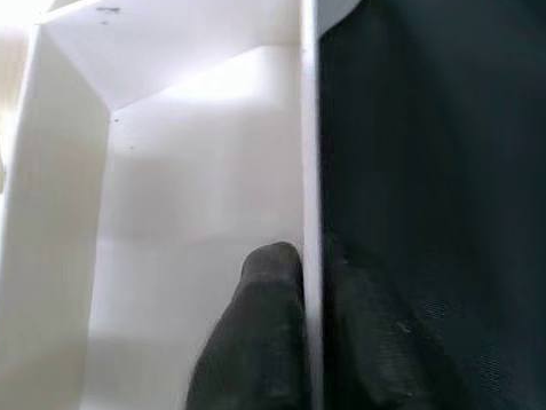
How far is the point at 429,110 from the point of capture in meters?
0.140

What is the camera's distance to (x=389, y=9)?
0.506 feet

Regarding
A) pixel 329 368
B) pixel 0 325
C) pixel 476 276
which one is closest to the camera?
pixel 329 368

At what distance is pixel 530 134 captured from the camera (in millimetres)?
133

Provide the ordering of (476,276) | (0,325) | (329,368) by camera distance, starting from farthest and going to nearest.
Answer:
1. (476,276)
2. (0,325)
3. (329,368)

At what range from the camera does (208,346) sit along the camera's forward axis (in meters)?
0.066

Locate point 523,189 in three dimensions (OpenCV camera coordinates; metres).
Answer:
(0.068, -0.004, 0.127)

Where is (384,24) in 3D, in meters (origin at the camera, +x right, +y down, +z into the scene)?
(0.036, -0.058, 0.153)

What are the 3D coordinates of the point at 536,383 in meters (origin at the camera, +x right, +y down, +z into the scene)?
(0.063, 0.043, 0.109)

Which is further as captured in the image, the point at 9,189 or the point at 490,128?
the point at 490,128

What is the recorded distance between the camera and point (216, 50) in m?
0.149

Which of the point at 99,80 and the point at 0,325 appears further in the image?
the point at 99,80

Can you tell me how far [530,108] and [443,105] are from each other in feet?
0.079

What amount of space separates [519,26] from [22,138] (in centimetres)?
14.7

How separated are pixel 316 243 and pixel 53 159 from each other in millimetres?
87

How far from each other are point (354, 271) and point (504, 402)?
0.066 metres

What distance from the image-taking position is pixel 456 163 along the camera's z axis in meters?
0.133

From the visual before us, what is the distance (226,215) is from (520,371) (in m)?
0.087

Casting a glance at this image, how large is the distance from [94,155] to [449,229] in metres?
0.110

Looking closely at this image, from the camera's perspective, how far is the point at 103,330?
131 mm

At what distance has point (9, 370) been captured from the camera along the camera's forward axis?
96mm

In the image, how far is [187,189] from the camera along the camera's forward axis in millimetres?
146
